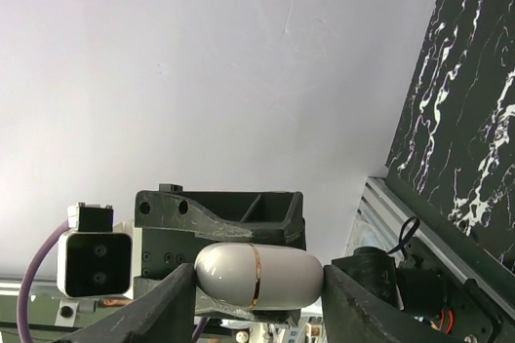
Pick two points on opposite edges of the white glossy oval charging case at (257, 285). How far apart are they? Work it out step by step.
Actual size: about 2.2 cm
Edges: (255, 308), (261, 245)
Size in pixels = sqrt((261 - 255)^2 + (308 - 245)^2) = 63 px
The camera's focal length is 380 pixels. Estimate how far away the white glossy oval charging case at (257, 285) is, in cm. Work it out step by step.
Distance = focal length * actual size / size in pixels = 380 * 2.2 / 63 = 13.3 cm
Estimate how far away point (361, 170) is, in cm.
74.6
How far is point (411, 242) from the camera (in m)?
0.576
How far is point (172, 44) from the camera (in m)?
0.606
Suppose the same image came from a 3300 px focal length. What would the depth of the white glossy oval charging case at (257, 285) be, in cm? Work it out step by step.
Distance = focal length * actual size / size in pixels = 3300 * 2.2 / 63 = 115.2 cm
